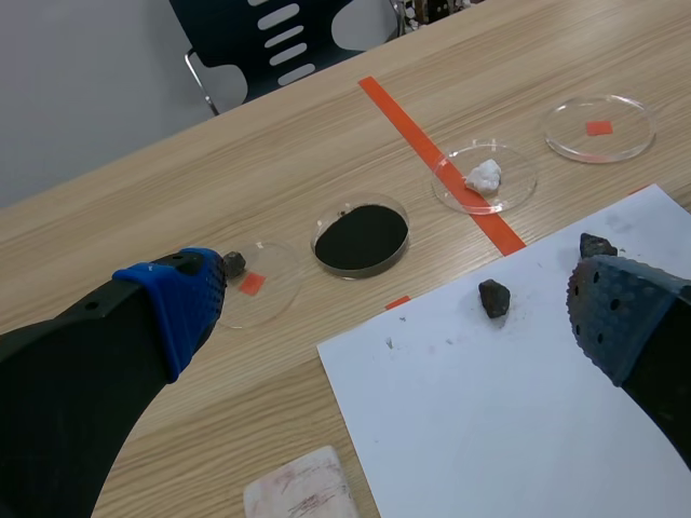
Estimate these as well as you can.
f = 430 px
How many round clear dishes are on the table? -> There are four round clear dishes on the table.
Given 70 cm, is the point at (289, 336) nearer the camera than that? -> yes
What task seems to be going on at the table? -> Sorting or moving small rocks
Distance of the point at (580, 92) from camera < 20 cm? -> no
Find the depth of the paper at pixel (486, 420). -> Maybe 26.5 cm.
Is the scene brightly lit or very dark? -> Fairly brightly lit
